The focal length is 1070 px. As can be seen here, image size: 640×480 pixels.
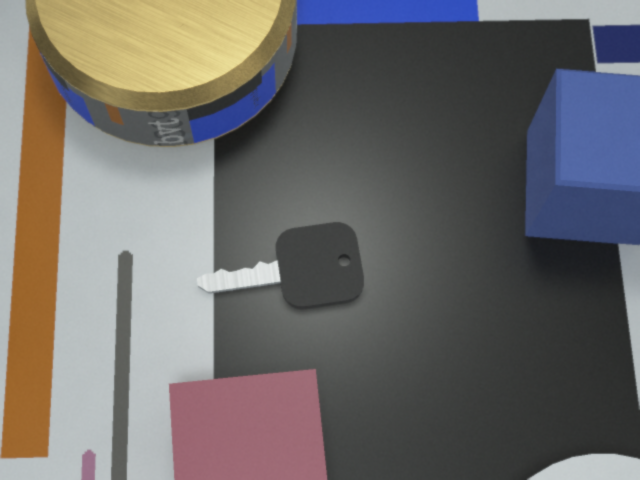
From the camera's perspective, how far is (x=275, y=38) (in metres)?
0.330

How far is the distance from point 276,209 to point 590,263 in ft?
0.334

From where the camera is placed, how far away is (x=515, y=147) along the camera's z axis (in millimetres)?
355

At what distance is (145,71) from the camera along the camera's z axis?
323mm

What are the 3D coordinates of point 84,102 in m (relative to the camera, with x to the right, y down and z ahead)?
(-0.073, -0.043, 0.334)

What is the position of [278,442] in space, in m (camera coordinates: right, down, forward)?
(-0.011, 0.055, 0.294)

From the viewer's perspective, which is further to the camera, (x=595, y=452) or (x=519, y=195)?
(x=519, y=195)

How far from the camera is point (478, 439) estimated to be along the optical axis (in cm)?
32.3

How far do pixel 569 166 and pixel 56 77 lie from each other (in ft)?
0.520

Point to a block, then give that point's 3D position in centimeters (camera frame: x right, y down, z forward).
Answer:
(585,159), at (7.5, -2.3, 30.4)

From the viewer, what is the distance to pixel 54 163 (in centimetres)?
35.1

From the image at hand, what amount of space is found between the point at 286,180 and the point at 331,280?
0.038 metres

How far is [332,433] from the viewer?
0.323 metres

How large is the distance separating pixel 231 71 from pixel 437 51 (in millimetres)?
80

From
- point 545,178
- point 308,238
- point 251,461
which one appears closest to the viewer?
point 251,461

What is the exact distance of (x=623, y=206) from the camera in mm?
314

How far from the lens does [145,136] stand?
1.120ft

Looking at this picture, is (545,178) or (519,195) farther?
(519,195)
